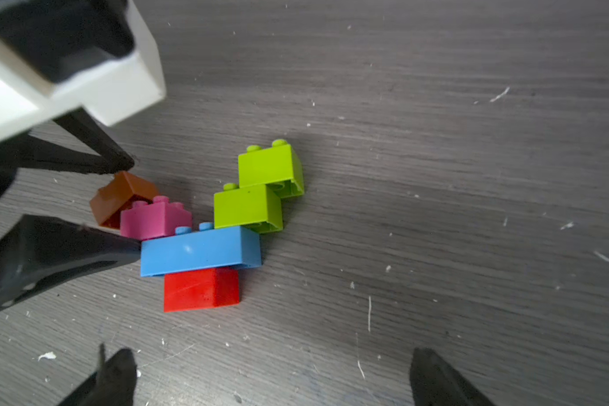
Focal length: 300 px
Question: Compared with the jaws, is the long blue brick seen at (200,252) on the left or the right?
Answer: left

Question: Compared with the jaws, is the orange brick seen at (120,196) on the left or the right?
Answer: left

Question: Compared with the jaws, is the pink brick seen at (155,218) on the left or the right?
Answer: left

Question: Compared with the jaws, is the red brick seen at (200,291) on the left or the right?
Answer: left

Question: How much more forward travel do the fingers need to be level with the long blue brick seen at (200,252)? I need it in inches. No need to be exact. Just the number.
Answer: 3

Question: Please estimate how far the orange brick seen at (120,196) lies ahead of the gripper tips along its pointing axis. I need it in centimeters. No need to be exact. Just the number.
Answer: 10

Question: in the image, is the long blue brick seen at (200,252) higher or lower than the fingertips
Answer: higher

